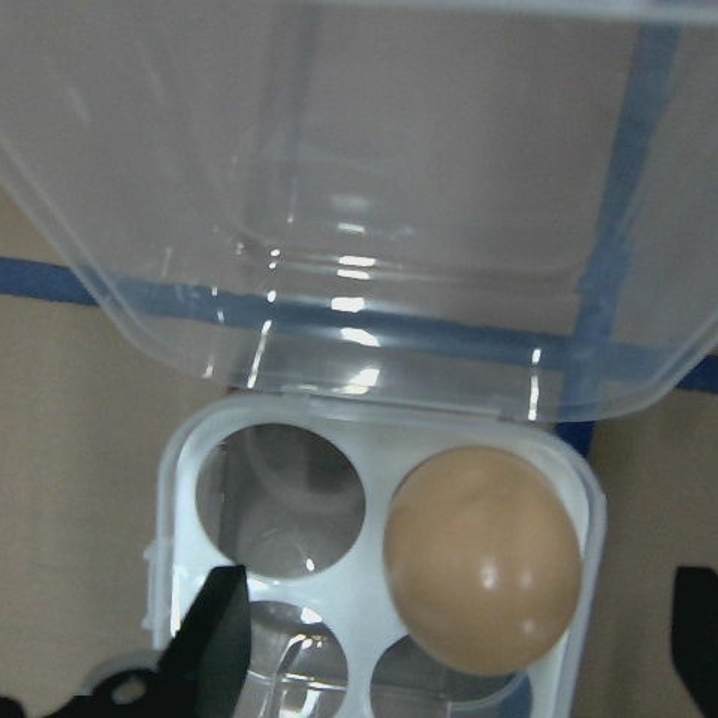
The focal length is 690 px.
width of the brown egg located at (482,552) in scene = 0.04 m
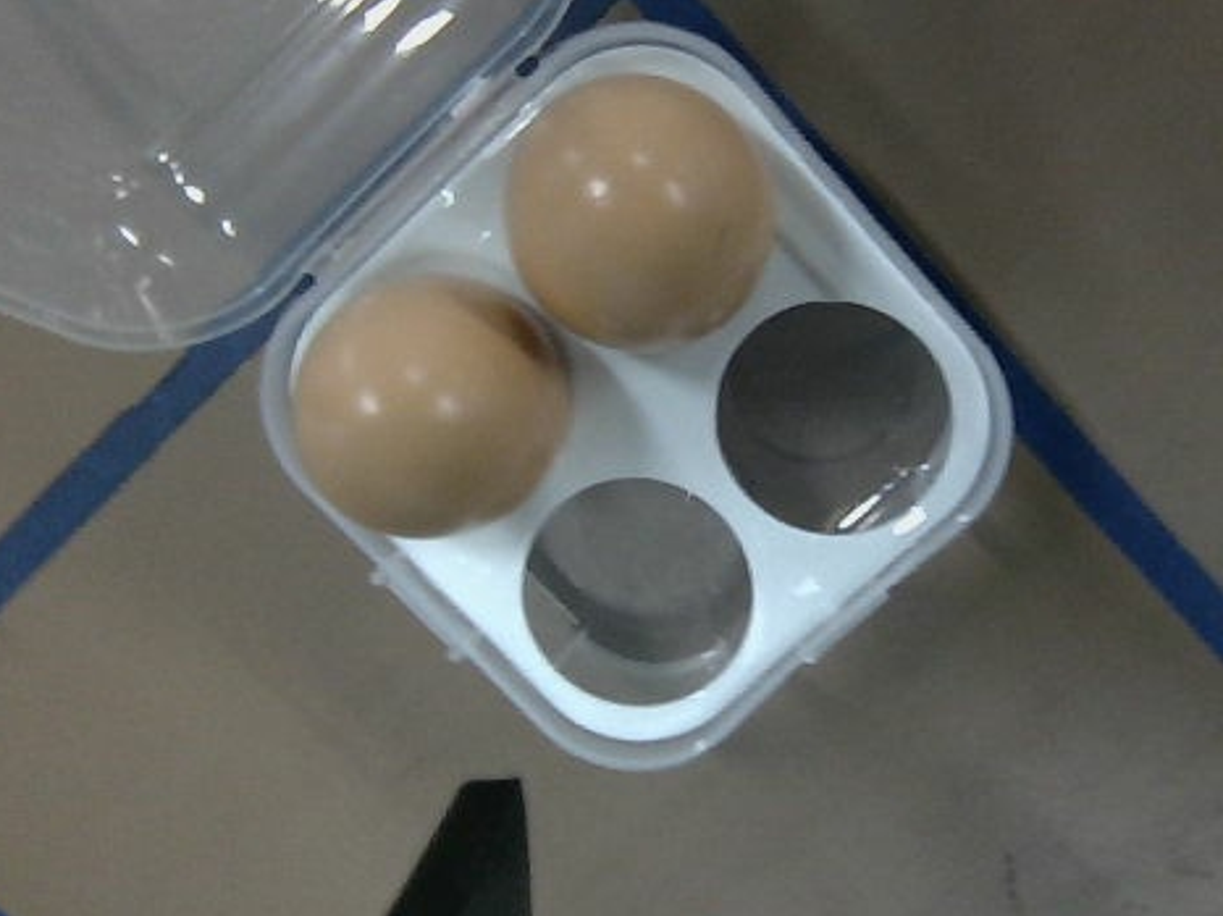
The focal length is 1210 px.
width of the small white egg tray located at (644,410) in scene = 0.10 m
